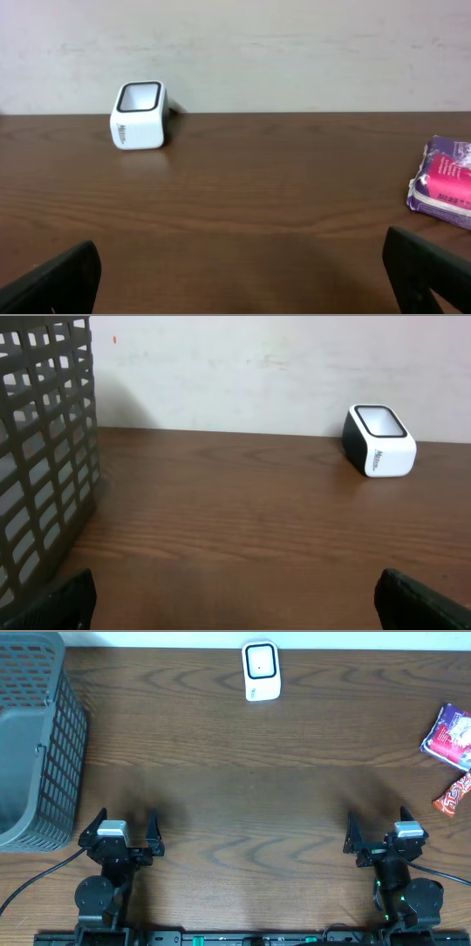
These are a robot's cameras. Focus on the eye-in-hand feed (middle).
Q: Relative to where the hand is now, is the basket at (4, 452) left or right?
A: The answer is left.
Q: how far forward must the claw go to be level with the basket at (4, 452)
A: 11 centimetres along the approach axis.
